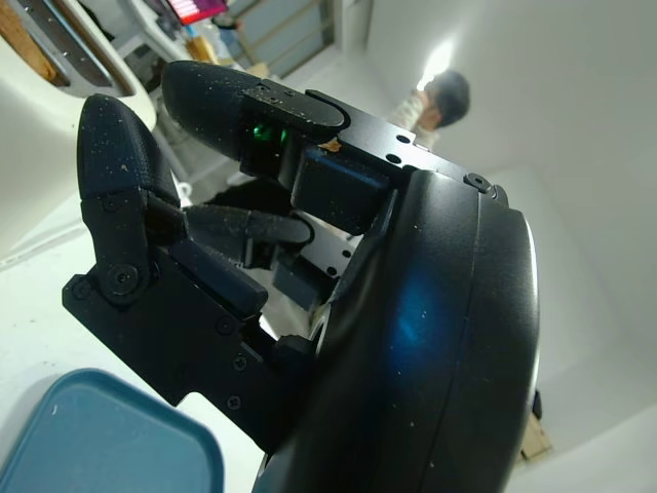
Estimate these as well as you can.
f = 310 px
**Question:** Check whether the distance from the camera to the spot at pixel x=164, y=128 is below 1 meter. Answer yes or no.
**Answer:** No

**Question:** What is the distance between the camera and the spot at pixel x=545, y=380?
**Answer:** Roughly 2.15 meters

**Question:** Find the distance between the spot at pixel x=164, y=128 and the spot at pixel x=545, y=380.
**Answer:** Roughly 3.35 meters

